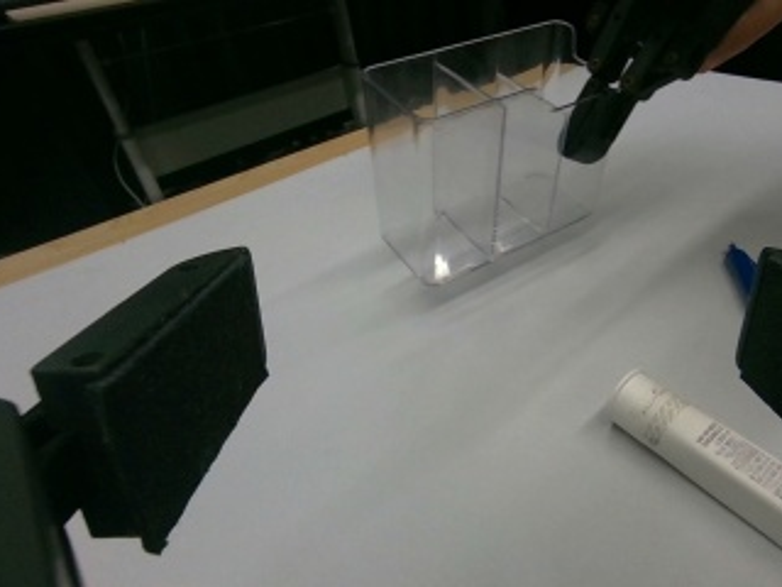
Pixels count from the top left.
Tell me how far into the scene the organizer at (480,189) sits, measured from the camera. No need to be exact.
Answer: 27 cm
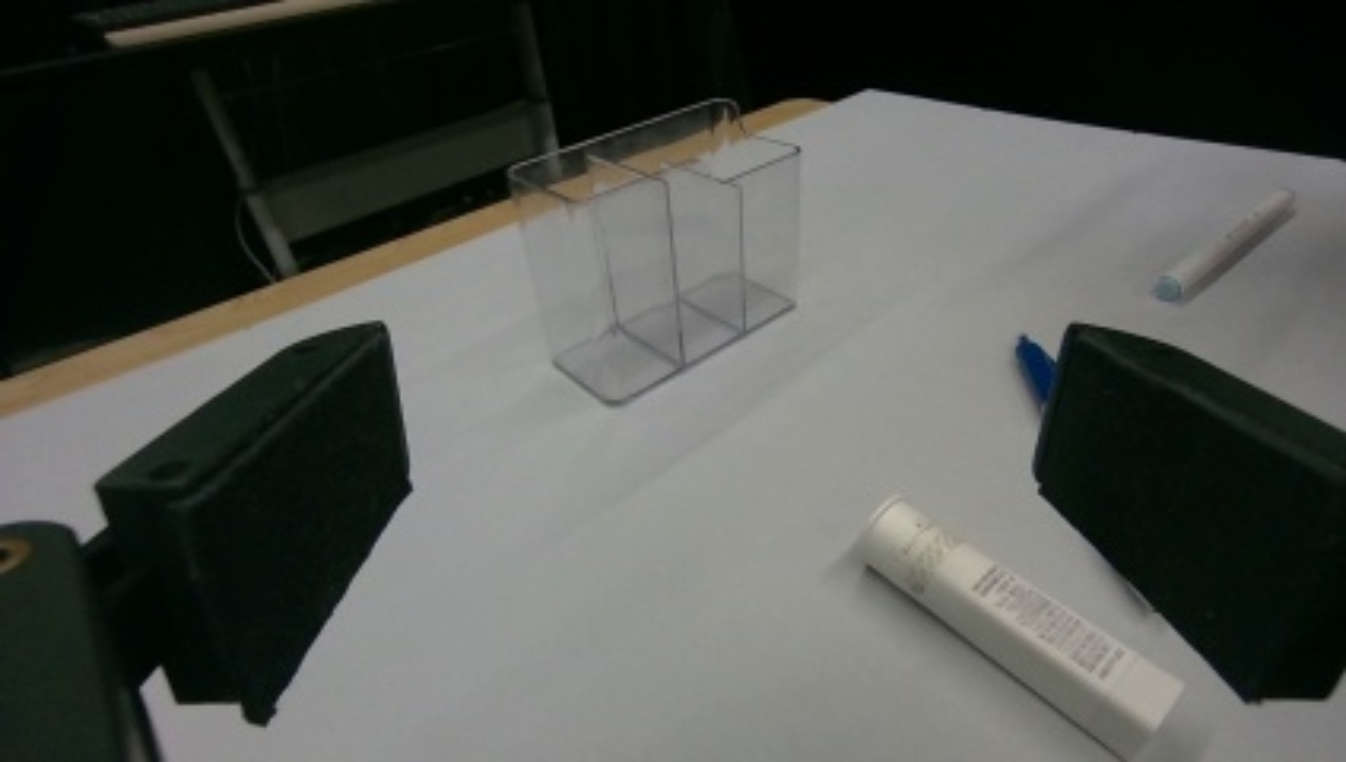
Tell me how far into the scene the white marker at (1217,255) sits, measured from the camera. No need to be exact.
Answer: 36 cm
